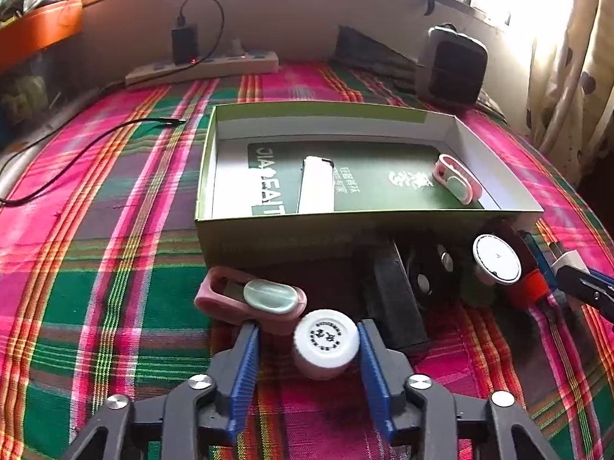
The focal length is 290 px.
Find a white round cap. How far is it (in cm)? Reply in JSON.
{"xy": [326, 337], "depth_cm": 11.1}
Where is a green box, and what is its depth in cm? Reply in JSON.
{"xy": [383, 151], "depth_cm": 24.2}
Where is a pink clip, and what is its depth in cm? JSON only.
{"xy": [450, 172], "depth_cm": 20.8}
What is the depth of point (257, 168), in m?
0.207
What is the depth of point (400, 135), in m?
0.258
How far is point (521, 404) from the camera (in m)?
0.108
